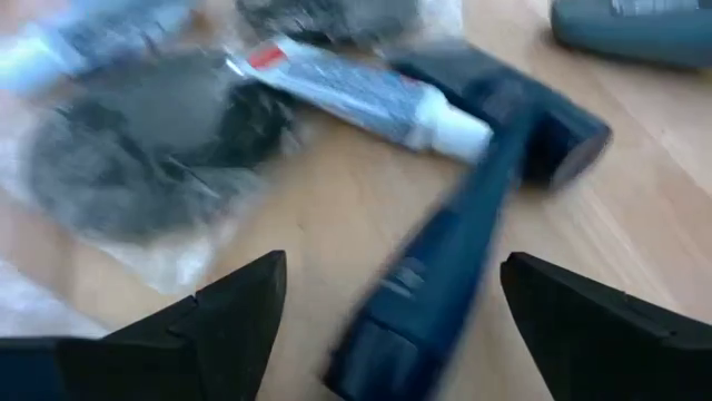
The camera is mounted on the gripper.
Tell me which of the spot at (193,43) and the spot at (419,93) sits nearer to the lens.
the spot at (419,93)
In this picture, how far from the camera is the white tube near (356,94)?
13.7 centimeters
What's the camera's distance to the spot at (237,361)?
7.5 centimeters
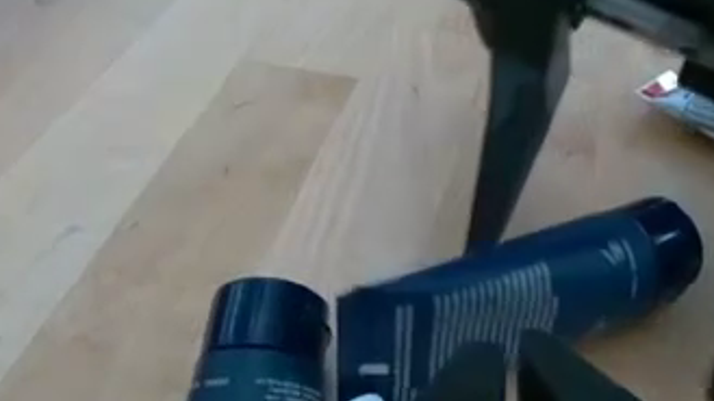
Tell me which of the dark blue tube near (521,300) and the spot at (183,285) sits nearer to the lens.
the dark blue tube near (521,300)
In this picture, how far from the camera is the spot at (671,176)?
22.9 centimeters
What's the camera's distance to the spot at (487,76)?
27.4 centimeters
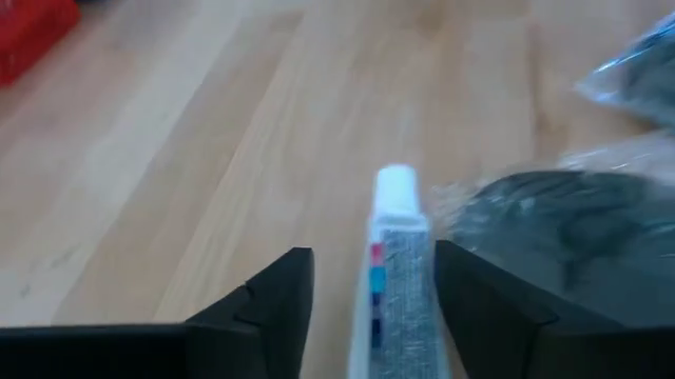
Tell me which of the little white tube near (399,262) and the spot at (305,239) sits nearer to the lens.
the little white tube near (399,262)
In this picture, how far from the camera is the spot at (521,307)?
6.4 centimeters
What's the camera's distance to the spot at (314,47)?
20.8 centimeters
